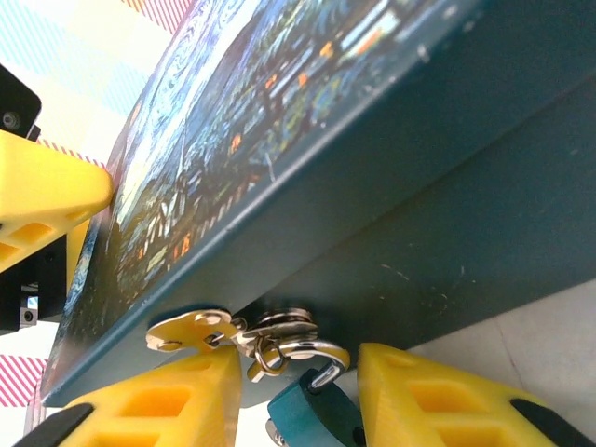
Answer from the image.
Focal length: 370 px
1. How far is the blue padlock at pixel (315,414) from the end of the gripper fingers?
My estimate: 1.6cm.
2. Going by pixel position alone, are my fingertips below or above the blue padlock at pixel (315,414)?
The fingertips appear above the blue padlock at pixel (315,414) in the picture.
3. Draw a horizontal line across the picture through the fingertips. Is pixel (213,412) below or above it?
Pixel (213,412) appears below the fingertips in the picture.
